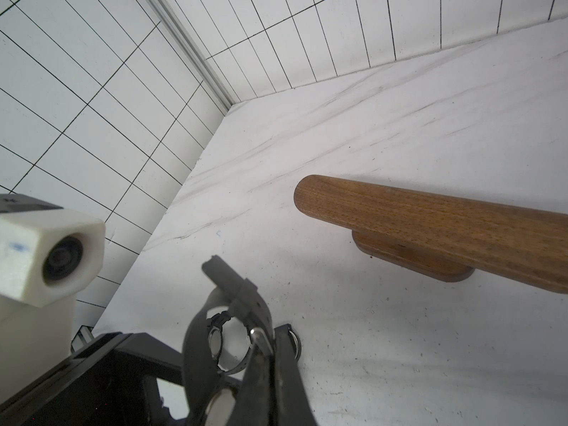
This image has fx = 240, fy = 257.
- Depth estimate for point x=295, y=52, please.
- 56.9 centimetres
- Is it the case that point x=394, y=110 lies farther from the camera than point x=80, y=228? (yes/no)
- yes
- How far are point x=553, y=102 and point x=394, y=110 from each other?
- 17.9 centimetres
